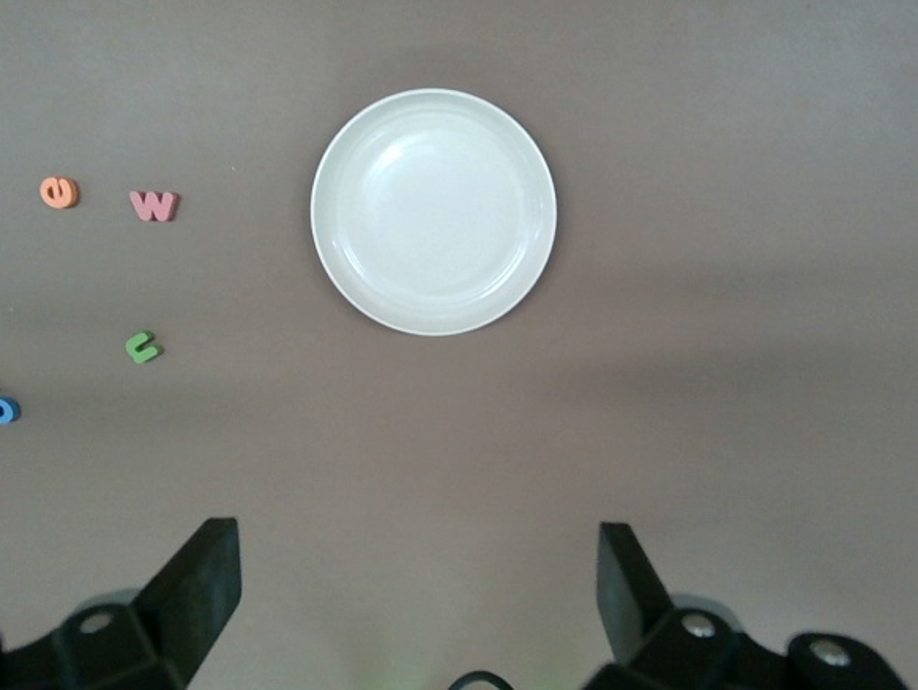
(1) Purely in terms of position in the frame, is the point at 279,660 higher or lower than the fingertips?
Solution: lower
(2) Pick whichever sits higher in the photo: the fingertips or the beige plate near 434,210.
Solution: the beige plate near 434,210
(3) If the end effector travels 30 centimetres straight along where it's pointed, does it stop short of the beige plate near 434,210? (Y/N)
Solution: Y
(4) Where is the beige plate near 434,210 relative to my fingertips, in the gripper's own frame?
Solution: left by 1.1 centimetres, up by 10.5 centimetres and forward by 36.4 centimetres
